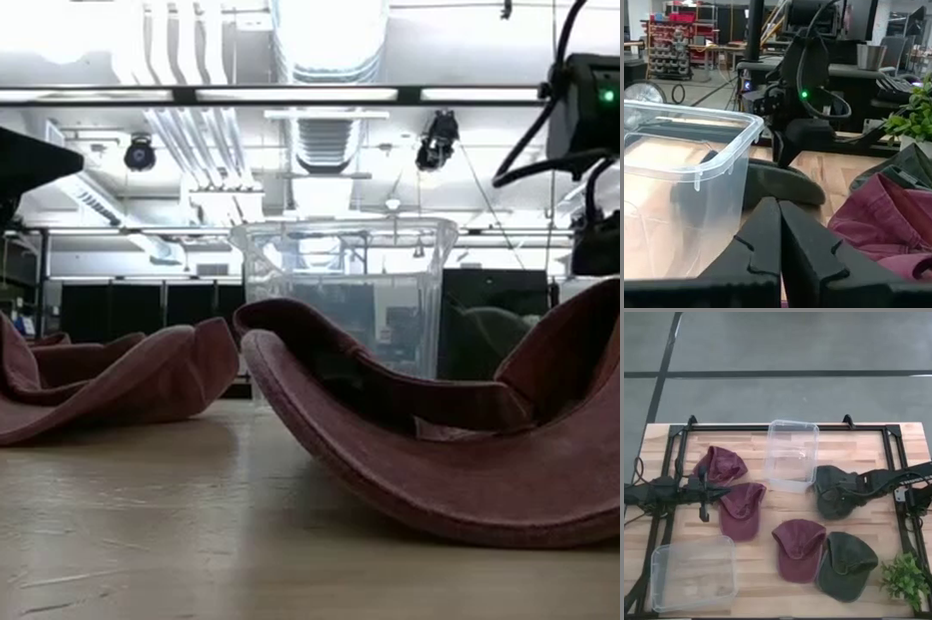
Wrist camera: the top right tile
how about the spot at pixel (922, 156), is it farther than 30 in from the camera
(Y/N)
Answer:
N.
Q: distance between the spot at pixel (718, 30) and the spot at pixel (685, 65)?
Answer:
71.1 cm.
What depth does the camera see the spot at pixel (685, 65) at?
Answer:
478.3 cm.
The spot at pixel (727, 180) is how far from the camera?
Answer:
28.2 cm.
